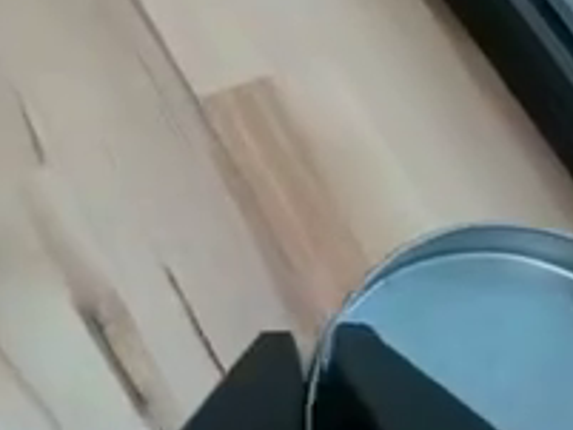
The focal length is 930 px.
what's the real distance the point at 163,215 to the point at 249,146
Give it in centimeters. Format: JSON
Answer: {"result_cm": 3.4}
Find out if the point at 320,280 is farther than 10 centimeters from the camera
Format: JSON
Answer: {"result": true}
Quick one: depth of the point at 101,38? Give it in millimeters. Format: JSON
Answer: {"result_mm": 247}
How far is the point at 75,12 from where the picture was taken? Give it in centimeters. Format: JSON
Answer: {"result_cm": 24.8}
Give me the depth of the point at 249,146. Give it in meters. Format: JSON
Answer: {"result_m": 0.248}
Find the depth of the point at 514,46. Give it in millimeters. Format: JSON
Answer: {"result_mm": 286}
